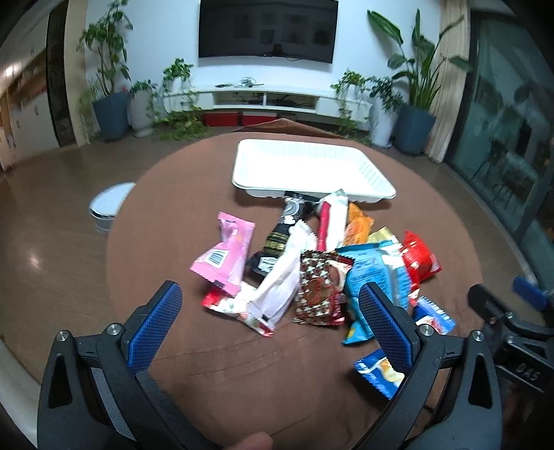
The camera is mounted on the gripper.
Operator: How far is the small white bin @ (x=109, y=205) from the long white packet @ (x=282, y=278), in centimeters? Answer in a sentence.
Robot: distance from the small white bin @ (x=109, y=205) to the long white packet @ (x=282, y=278) is roughly 73 cm
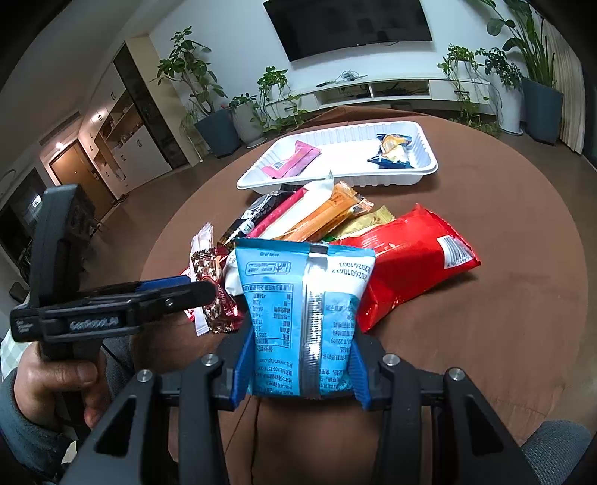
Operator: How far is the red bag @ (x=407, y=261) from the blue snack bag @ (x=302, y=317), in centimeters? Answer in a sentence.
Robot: distance from the red bag @ (x=407, y=261) to the blue snack bag @ (x=302, y=317) is roughly 8 cm
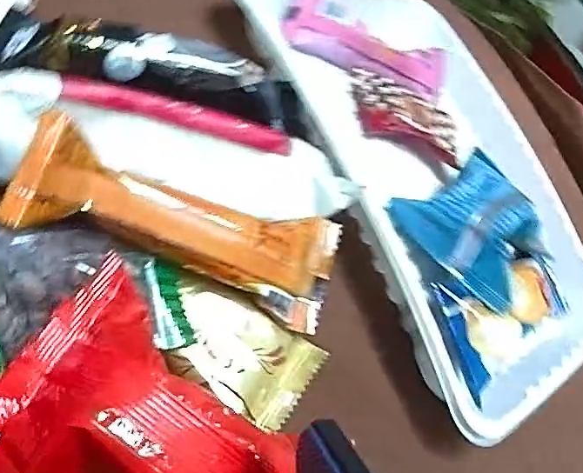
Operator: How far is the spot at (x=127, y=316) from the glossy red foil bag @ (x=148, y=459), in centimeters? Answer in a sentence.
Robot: distance from the spot at (x=127, y=316) to the glossy red foil bag @ (x=148, y=459) is roughly 4 cm
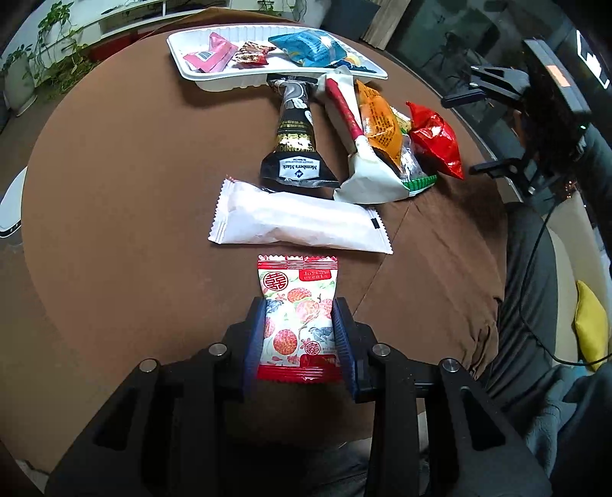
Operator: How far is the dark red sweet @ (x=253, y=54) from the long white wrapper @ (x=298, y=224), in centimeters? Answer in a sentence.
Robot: distance from the dark red sweet @ (x=253, y=54) to the long white wrapper @ (x=298, y=224) is roughly 25 cm
